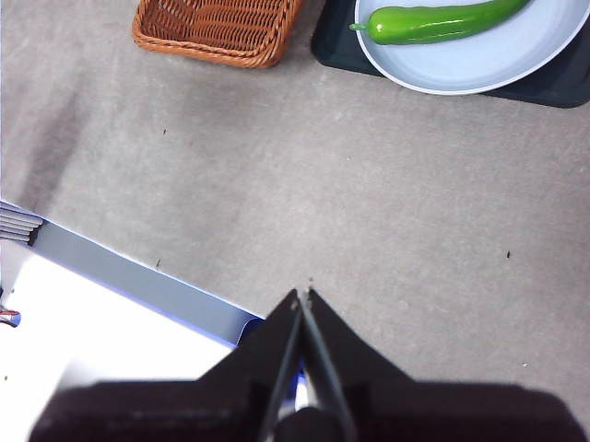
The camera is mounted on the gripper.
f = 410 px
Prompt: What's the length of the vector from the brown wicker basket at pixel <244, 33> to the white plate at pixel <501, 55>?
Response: 269 millimetres

